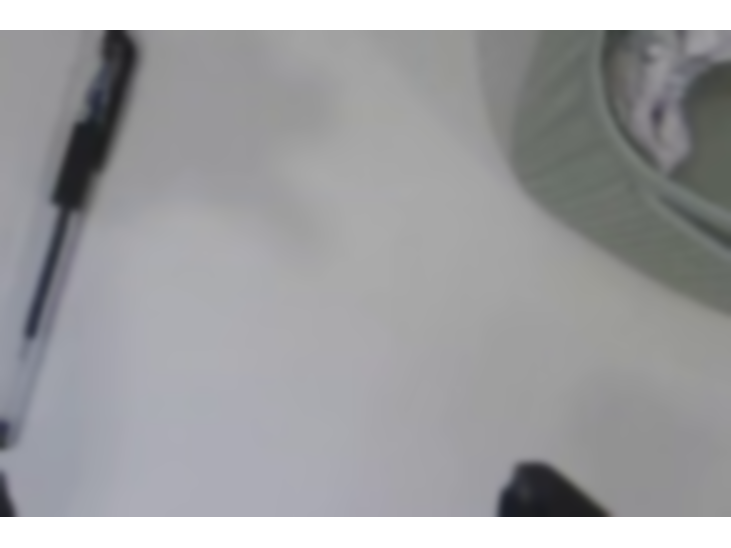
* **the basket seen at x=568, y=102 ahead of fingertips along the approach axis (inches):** 7.7
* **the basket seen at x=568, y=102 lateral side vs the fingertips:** right
